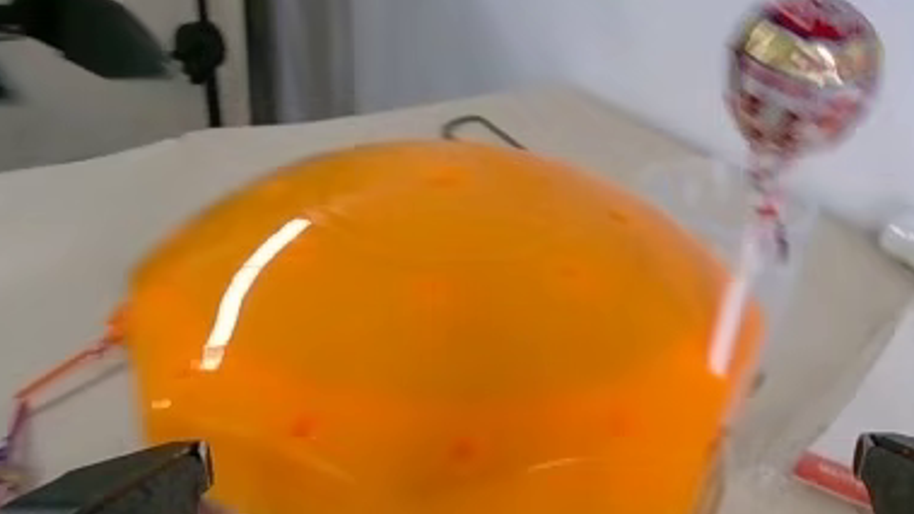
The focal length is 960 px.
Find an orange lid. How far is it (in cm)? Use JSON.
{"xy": [430, 348], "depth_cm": 17.6}
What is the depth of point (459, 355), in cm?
17.5
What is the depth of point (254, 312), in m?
0.186
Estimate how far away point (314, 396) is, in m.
0.173
